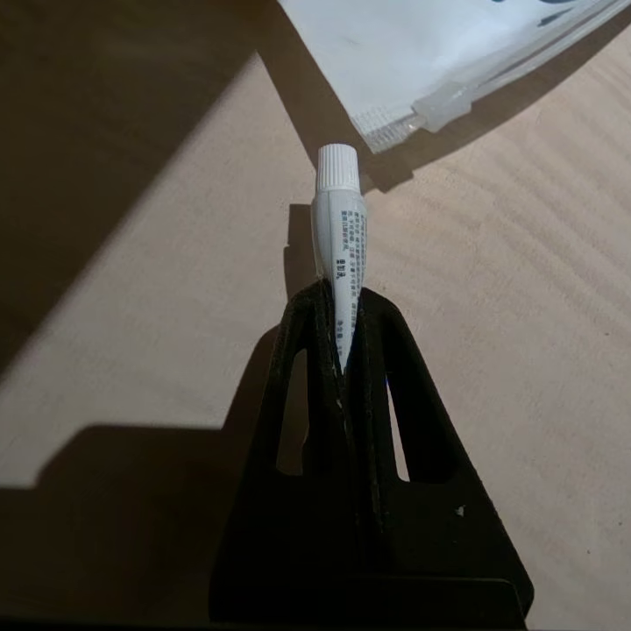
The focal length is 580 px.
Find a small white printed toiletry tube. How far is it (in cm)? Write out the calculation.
Location: (340, 236)
Opposite edges: (315, 257), (365, 257)
Size in pixels = 365 - 315 = 50 px
True size ≈ 1.1 cm
Depth = focal length · true size / size in pixels = 580 · 1.1 / 50 = 12.8 cm
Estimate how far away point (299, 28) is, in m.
0.165
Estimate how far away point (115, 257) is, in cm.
13.8
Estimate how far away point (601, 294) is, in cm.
16.6
